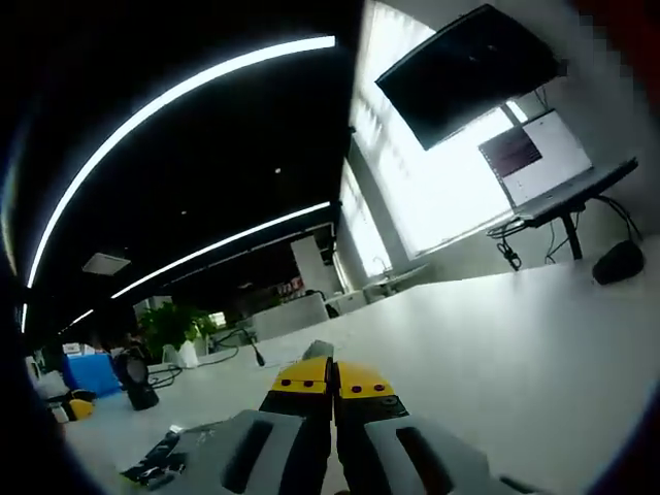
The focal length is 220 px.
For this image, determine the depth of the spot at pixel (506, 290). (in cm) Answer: 35.3
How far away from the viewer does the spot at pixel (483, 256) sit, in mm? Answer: 1119
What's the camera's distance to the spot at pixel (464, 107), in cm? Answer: 46.5
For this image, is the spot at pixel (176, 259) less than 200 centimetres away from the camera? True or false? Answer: False
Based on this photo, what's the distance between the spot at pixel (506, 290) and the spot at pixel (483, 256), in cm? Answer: 91.9
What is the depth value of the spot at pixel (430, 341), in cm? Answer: 31.3
